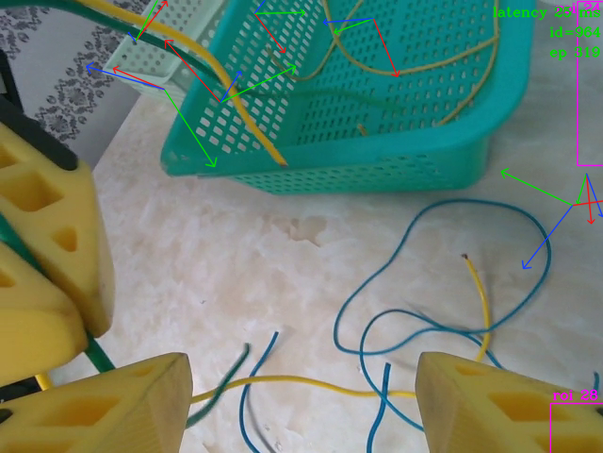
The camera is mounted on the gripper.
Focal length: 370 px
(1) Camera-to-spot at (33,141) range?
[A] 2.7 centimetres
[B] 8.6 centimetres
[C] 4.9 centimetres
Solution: B
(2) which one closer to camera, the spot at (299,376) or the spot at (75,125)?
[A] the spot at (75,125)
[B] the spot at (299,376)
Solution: B
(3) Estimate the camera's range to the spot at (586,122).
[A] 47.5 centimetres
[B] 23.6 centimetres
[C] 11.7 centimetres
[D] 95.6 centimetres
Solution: B
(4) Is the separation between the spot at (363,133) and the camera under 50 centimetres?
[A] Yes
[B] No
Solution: A
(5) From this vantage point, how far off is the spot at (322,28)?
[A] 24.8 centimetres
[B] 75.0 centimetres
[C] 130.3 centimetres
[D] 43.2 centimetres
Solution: D
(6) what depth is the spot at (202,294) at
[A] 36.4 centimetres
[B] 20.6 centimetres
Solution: A
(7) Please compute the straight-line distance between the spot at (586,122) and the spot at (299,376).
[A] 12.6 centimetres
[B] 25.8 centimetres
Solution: B
